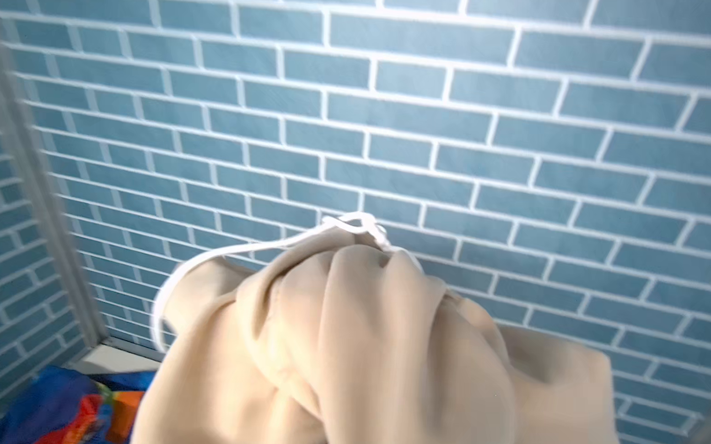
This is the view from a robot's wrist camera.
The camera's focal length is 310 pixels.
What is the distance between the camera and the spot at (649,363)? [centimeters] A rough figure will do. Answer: 46
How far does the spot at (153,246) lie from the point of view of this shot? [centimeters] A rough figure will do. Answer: 62
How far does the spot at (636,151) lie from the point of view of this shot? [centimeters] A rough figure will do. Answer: 36
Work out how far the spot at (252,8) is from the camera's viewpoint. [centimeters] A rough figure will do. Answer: 40
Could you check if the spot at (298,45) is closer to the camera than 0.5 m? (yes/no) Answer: yes
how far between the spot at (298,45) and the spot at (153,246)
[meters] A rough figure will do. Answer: 0.47
